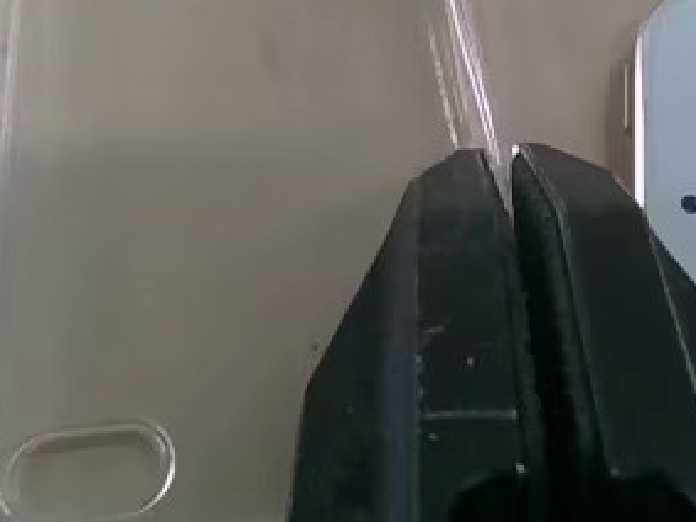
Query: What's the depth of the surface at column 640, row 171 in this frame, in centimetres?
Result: 10.4 centimetres
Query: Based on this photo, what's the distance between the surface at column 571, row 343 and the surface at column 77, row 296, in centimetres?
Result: 5.9 centimetres
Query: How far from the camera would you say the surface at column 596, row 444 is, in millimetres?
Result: 59 millimetres
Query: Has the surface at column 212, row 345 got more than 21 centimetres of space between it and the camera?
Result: Nope
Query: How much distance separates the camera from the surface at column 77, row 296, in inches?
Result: 4.1 inches
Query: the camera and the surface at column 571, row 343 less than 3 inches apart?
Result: Yep
